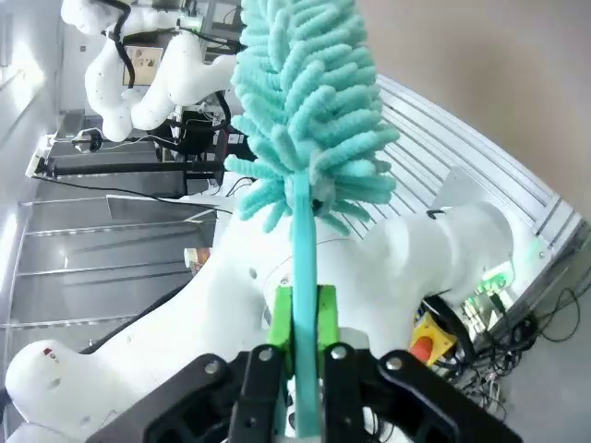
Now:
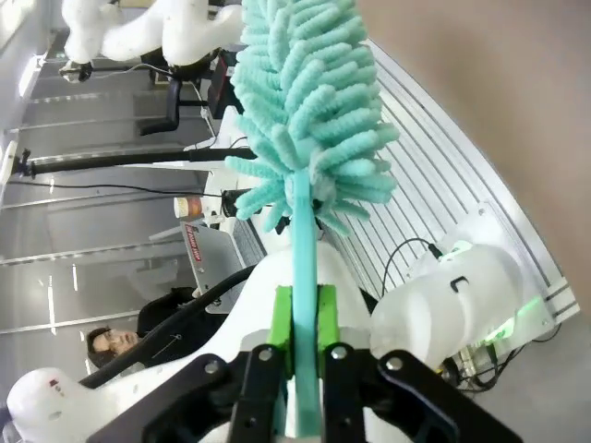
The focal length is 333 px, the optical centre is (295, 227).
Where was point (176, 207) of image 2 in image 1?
[186, 256]
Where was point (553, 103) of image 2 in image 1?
[475, 41]
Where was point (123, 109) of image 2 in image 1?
[133, 187]
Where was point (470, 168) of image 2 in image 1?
[440, 144]
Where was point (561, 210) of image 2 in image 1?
[507, 118]
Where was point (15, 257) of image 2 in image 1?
[28, 322]
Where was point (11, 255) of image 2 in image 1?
[25, 320]
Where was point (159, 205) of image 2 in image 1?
[172, 278]
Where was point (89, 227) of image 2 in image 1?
[102, 298]
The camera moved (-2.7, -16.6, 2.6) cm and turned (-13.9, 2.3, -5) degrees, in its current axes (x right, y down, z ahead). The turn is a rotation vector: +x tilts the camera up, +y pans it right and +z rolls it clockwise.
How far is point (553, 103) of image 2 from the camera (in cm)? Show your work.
In image 1: (475, 41)
Lens distortion: too large to triangulate
Depth ~ 25.7 cm
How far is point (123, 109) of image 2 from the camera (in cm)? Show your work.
In image 1: (133, 187)
Lens distortion: too large to triangulate
Depth ~ 372.7 cm
